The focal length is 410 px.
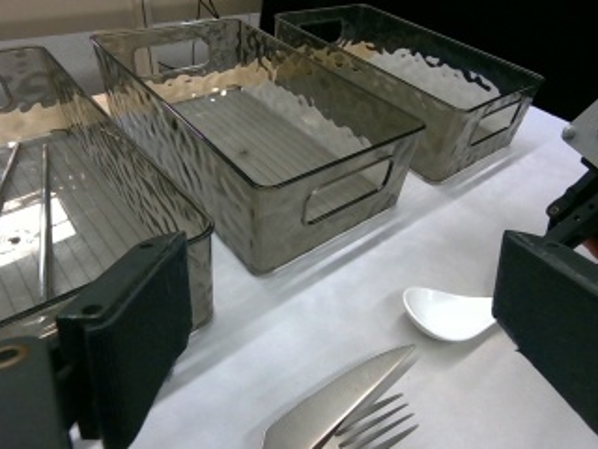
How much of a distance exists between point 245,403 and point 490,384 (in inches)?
5.57

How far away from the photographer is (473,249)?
1.038 ft

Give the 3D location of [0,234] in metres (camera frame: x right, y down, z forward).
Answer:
(-0.201, 0.007, 0.279)

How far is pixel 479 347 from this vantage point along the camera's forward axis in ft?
0.822

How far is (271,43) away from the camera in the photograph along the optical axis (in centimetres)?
40.7

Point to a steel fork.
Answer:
(363, 434)

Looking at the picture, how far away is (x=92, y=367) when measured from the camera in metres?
0.067

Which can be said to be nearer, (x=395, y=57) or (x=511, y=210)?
(x=511, y=210)

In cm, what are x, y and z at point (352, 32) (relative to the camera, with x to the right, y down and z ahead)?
(7.3, -26.3, 55.3)

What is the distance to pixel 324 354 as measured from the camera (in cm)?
23.8

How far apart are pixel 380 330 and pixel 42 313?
0.594 ft

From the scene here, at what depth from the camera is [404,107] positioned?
36.4 centimetres

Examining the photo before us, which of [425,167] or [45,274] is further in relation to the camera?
[425,167]

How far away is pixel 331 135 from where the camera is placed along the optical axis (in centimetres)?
38.6

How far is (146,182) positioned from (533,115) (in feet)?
1.607

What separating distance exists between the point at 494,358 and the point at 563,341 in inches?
7.73

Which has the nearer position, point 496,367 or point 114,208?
point 496,367

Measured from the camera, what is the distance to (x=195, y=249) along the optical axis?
0.195m
